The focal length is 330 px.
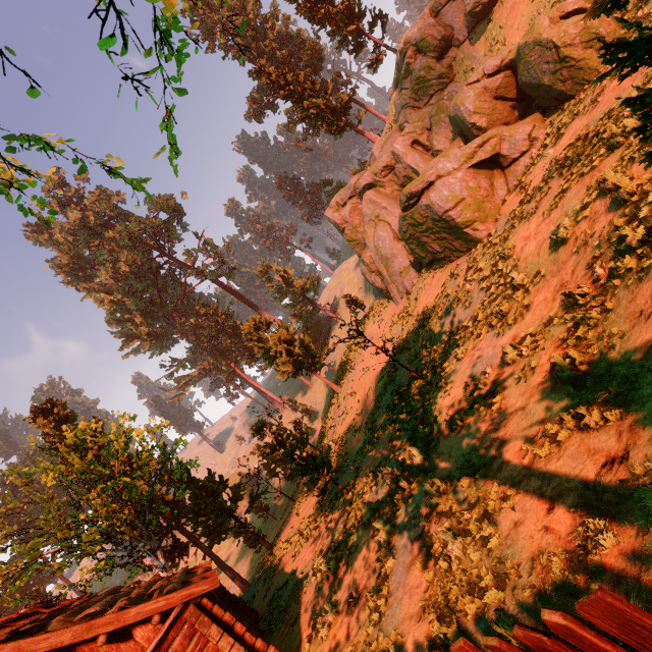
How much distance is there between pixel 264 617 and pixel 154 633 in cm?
761

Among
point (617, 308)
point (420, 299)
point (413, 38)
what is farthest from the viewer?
point (413, 38)

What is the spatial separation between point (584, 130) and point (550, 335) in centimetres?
988

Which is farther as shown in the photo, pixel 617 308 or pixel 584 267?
pixel 584 267

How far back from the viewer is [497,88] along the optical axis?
58.5 ft

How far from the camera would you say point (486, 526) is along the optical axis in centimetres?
613

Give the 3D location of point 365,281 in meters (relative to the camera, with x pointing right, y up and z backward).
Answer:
(5.60, 6.33, -46.53)

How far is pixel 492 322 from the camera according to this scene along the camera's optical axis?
11.7 metres

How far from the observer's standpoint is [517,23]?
20891 millimetres

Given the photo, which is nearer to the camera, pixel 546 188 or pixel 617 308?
pixel 617 308

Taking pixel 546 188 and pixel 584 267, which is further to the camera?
pixel 546 188

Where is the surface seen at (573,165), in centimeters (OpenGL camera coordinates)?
(890, 578, -1174)

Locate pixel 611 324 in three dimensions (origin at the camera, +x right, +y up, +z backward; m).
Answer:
(5.81, 0.03, -6.63)

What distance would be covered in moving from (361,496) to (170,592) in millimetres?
7130

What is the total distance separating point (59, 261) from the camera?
70.0m

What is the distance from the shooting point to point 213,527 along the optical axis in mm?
22141

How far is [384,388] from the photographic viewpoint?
20.0 m

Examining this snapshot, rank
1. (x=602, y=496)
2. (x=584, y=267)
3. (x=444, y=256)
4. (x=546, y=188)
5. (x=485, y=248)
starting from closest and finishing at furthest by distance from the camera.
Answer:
(x=602, y=496)
(x=584, y=267)
(x=546, y=188)
(x=485, y=248)
(x=444, y=256)

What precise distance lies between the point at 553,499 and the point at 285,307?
167 ft

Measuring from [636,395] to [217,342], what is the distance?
60.7m

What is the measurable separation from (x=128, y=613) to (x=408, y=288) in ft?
75.5

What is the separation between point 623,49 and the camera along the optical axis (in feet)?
7.50

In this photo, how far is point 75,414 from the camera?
99.7 feet
